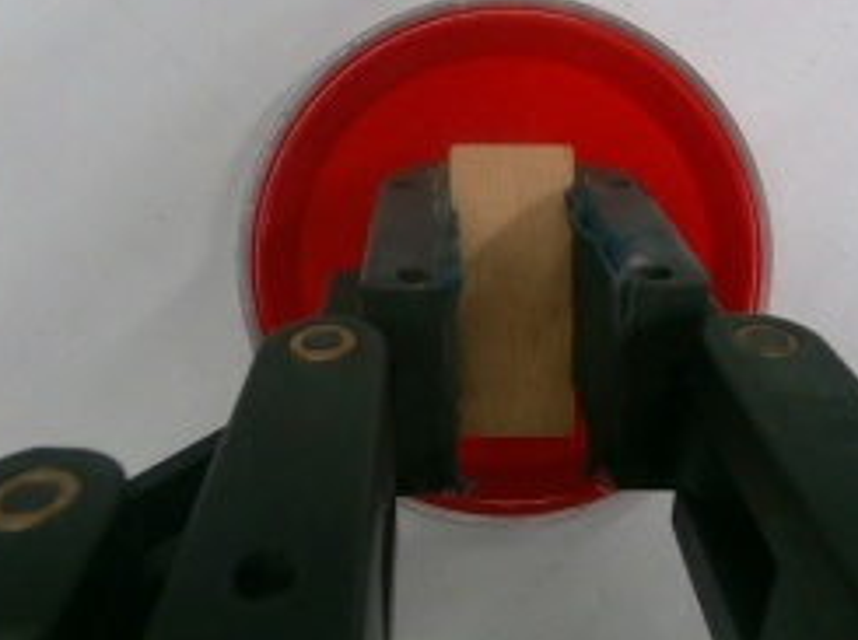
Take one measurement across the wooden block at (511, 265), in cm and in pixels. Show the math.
Physical size ≈ 3.9 cm
Edges: (511, 148), (511, 435)
Size in the image = 435 - 148 = 287 px
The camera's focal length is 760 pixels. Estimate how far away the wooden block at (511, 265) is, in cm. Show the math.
Depth = focal length × physical size / size in the image = 760 × 3.9 / 287 = 10.3 cm
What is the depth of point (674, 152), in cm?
11.4
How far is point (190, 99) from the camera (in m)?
0.127
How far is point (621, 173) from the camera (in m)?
0.111
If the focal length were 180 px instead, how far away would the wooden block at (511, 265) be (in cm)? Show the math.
Depth = focal length × physical size / size in the image = 180 × 3.9 / 287 = 2.4 cm
